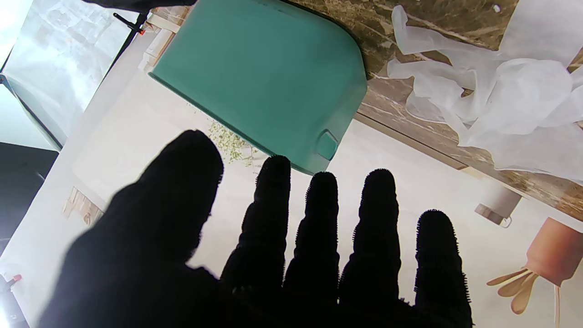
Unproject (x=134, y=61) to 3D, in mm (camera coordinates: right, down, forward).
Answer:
(-621, -411, 954)

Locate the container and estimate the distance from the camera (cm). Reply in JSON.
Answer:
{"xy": [273, 77], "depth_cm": 24.8}

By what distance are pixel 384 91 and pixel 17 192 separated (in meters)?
3.477

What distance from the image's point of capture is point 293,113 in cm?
24.0

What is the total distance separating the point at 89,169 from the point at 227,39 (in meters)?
0.918

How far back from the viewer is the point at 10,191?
7.578 feet

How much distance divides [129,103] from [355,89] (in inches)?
36.11

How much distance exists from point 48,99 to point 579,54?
262.3cm

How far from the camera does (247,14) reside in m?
0.270

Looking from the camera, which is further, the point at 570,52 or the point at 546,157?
the point at 546,157

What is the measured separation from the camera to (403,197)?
1.743ft

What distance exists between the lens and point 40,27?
201.4 cm

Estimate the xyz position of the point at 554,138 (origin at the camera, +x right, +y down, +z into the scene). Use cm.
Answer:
(22.3, -2.5, 21.0)

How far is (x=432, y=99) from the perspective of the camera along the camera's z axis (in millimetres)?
227

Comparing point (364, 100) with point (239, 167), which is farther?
point (239, 167)

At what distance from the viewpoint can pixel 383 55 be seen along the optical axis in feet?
0.844

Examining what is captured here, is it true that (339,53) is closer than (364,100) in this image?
Yes

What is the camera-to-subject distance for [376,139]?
1.909 ft
